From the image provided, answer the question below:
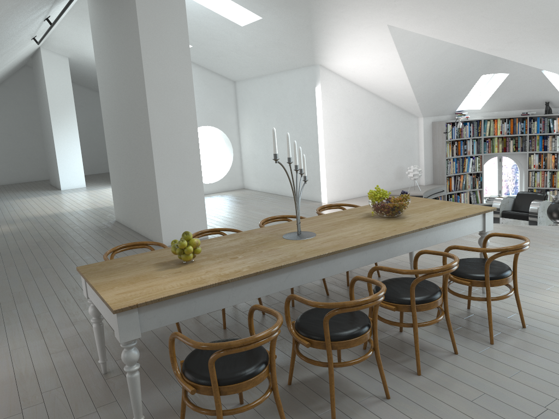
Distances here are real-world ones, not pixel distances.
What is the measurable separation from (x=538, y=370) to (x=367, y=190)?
270 inches

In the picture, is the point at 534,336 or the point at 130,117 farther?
the point at 130,117

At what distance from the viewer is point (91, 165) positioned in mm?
18684

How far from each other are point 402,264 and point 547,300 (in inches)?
61.2

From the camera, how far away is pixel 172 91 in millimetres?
6787

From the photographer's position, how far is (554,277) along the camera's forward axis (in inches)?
185

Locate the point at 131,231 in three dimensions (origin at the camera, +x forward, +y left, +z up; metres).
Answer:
(8.14, 2.48, -0.61)

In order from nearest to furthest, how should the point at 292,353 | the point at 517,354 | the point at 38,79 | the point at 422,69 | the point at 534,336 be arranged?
the point at 292,353, the point at 517,354, the point at 534,336, the point at 422,69, the point at 38,79

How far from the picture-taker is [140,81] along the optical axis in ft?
22.1

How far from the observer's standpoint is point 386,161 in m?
10.1

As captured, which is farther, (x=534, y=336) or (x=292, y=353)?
(x=534, y=336)

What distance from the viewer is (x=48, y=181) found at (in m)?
17.3

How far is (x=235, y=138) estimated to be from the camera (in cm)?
1186

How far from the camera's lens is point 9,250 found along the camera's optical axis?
24.2ft

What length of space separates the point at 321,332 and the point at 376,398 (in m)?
0.58

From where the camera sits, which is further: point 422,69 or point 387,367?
point 422,69

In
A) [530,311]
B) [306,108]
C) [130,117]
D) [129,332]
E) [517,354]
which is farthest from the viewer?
[306,108]

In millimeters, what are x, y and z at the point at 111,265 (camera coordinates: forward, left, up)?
(3362, 1166, -490)

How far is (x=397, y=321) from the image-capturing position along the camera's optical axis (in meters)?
4.00

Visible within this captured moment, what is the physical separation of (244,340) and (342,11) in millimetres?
5525

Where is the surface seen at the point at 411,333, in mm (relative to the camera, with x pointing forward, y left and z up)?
(3768, -1027, -1076)

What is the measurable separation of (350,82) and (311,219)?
18.5 feet

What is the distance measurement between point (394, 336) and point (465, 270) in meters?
0.74
